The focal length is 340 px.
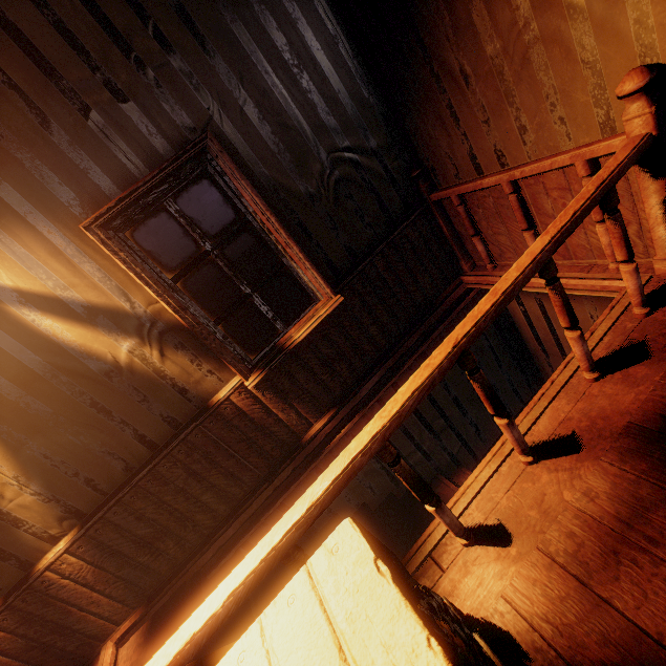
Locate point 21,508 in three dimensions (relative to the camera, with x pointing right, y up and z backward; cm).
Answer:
(-211, -119, -228)

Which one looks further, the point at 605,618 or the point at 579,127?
the point at 579,127

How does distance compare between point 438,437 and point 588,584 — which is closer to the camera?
point 588,584

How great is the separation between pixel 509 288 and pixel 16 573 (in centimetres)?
359

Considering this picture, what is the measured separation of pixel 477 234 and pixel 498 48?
137cm

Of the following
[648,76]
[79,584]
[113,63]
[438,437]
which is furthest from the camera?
[438,437]

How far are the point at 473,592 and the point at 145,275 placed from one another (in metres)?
2.55

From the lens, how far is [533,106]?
203 cm

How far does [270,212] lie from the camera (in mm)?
2519

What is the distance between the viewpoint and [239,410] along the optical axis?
2.74 m

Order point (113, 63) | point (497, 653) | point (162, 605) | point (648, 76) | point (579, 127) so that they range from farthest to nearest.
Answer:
point (162, 605)
point (113, 63)
point (579, 127)
point (648, 76)
point (497, 653)

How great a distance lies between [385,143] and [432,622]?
3.14 m

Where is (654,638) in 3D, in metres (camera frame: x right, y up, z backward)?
(1.04, -0.99, -1.09)

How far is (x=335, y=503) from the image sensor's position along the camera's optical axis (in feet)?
11.0

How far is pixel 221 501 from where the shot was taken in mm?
2814

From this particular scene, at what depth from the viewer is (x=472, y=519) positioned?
5.53 feet

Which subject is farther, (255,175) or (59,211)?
(255,175)

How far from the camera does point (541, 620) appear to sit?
4.19ft

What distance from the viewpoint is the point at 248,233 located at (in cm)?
314

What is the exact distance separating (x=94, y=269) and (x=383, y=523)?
10.9 feet

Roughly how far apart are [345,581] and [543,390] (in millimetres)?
1605

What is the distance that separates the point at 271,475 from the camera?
2.93 meters

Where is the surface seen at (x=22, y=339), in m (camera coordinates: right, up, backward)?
(-1.97, -0.04, -2.13)
